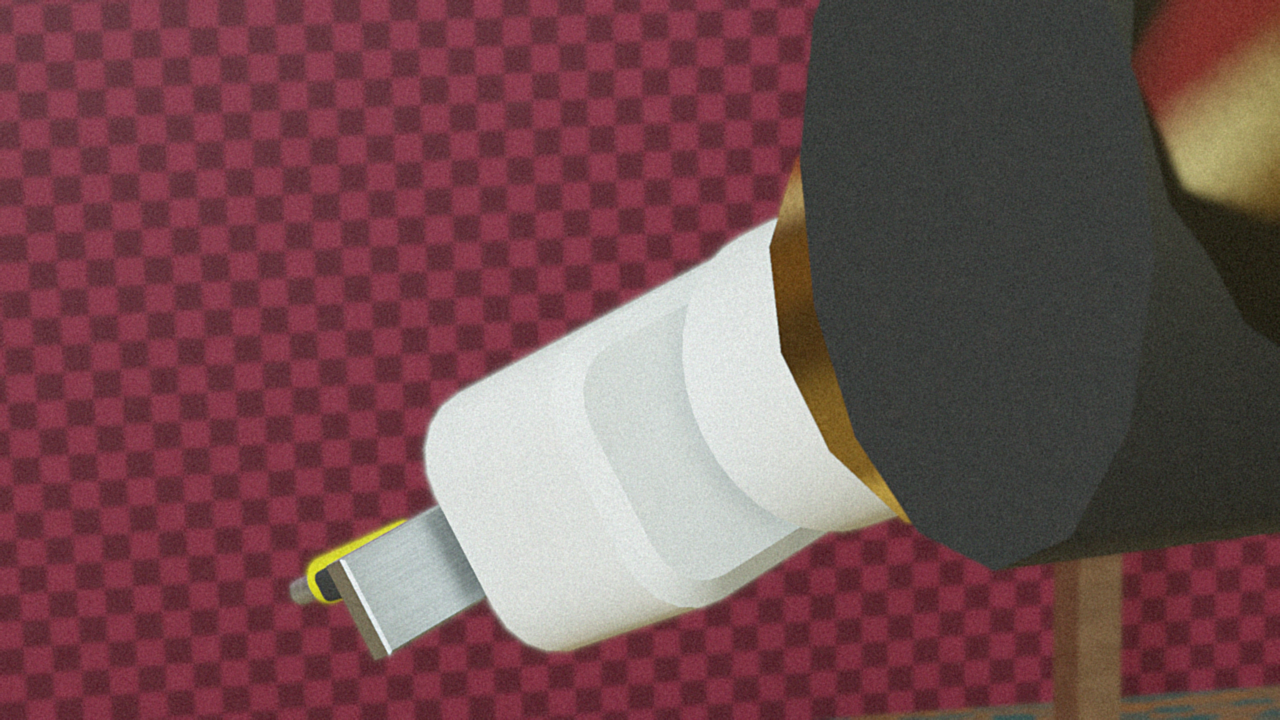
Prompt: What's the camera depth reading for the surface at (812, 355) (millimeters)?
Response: 429

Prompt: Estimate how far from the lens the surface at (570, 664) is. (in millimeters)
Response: 4089

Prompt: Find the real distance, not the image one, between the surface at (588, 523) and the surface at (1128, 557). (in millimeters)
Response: 3806

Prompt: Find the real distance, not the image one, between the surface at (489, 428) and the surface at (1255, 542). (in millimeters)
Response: 3864

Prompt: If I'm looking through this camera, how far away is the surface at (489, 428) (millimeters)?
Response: 478

